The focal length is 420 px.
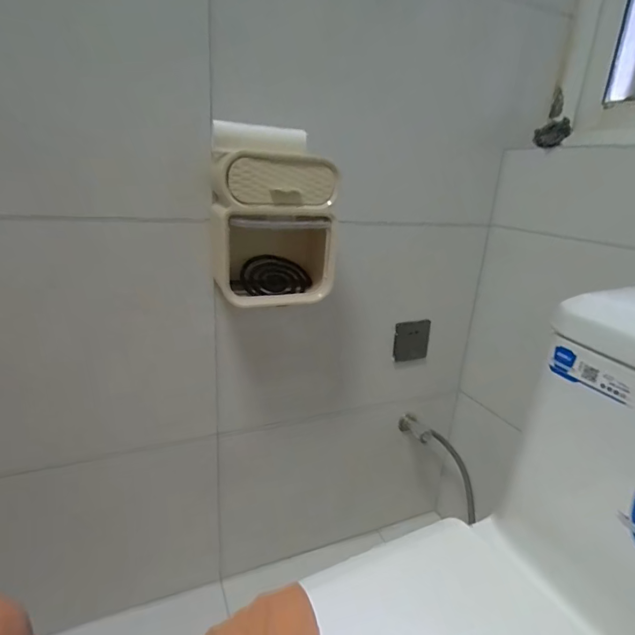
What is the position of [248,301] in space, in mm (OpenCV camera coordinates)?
(-105, -24, 633)

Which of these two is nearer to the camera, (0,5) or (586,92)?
(0,5)

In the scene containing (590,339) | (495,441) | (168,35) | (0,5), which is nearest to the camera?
(168,35)

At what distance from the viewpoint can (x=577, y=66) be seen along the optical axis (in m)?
0.794

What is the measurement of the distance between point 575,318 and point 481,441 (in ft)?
2.024

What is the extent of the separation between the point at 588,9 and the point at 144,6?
879 mm

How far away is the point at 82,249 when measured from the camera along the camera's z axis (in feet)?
2.053

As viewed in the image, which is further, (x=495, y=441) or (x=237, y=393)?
(x=495, y=441)

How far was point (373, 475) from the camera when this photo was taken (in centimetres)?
96.8

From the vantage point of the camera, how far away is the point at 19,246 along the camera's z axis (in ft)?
2.024

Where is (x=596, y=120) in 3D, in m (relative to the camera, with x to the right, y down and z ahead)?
(0.529, -0.373, 0.789)

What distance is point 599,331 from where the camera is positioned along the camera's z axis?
459mm

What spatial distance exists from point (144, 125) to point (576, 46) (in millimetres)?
806

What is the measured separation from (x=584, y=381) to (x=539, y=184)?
18.44 inches

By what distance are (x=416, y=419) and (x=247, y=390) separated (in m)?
0.429

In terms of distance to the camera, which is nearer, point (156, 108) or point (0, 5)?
point (0, 5)

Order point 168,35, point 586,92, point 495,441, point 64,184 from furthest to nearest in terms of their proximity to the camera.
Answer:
point 495,441
point 586,92
point 64,184
point 168,35

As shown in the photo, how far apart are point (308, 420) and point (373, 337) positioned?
224 millimetres

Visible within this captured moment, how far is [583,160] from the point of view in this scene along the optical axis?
721 millimetres

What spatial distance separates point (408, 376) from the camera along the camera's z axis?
95.4cm

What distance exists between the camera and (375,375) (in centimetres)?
91.9

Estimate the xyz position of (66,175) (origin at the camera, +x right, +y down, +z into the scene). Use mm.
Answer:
(-412, -234, 683)

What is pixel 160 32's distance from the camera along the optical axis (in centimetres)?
29.1
